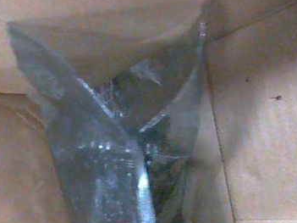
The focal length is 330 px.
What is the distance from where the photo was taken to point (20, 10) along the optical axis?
144 mm

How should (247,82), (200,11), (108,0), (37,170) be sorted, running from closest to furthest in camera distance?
(108,0) < (200,11) < (247,82) < (37,170)

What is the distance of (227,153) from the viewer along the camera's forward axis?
0.723 ft

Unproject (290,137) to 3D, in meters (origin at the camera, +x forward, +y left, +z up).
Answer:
(0.197, -0.080, -0.015)

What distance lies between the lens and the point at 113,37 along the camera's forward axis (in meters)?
0.19

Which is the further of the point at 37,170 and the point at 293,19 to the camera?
the point at 37,170

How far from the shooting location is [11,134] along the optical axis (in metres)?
0.23

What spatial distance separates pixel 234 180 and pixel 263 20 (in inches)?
3.88

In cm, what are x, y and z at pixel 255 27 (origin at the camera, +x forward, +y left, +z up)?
(21.2, -6.3, 5.0)

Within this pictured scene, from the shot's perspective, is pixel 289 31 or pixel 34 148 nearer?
pixel 289 31

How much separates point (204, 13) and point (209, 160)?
9.6 centimetres

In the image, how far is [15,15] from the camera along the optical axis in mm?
146

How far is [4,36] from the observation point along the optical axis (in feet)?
0.53

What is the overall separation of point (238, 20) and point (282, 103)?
5.5cm

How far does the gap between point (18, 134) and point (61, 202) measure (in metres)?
0.06

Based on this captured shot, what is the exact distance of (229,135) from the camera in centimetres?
22.0

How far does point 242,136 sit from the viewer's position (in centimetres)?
21.5
